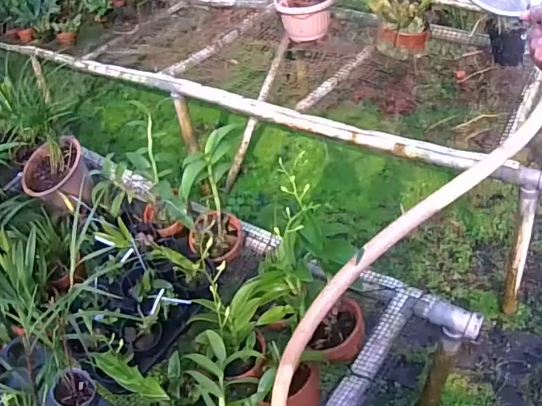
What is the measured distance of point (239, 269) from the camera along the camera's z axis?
4.303 feet

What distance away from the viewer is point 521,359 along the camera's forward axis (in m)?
1.49

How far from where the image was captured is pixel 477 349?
1542mm

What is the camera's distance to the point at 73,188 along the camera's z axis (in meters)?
1.53

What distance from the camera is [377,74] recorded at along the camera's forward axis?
2809mm

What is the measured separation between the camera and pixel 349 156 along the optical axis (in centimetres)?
246.2
